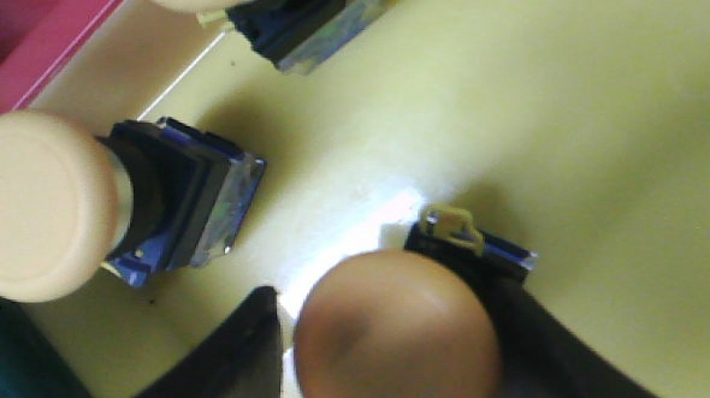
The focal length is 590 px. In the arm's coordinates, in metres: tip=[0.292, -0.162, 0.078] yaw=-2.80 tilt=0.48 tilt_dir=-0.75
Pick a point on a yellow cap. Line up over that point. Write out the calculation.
Yellow cap: pixel (60, 201)
Going straight down, the gripper lands at: (396, 328)
Error right in the image ~ -0.063 m
Error up in the image ~ 0.027 m
Image right, in the arm's axes = (cos(yaw), sin(yaw)) = (cos(-2.80), sin(-2.80)) = (-0.942, -0.335)
Image up, in the arm's axes = (-sin(yaw), cos(yaw)) = (0.335, -0.942)
Move = error right * image right + error up * image up = -0.063 * (-0.942, -0.335) + 0.027 * (0.335, -0.942) = (0.068, -0.004) m
Goal = tip + move = (0.292, -0.162) + (0.068, -0.004) = (0.360, -0.166) m
Length of the move = sqrt(0.068**2 + (-0.004)**2) = 0.068 m
Already lined up (within 0.02 m)? 0.068 >= 0.02, so no
